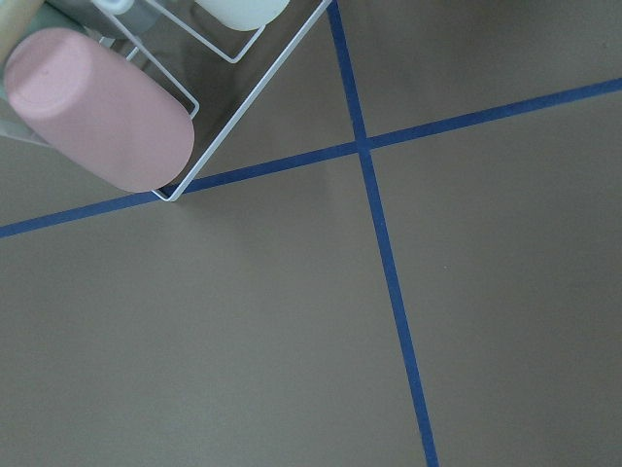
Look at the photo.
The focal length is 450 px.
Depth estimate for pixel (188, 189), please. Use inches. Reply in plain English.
In camera coordinates, pixel (188, 189) has a depth of 15.4 in.

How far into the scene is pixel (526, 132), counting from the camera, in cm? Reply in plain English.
From where the picture was taken, pixel (526, 132) is about 36.6 cm away.

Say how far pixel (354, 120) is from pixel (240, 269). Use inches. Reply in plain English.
The straight-line distance between pixel (354, 120) and pixel (240, 269) is 6.3 in.

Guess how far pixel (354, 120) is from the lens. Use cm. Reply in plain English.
The depth of pixel (354, 120) is 37.7 cm.

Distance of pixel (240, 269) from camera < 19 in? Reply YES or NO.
YES.

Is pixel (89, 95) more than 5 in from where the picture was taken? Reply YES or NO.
YES.

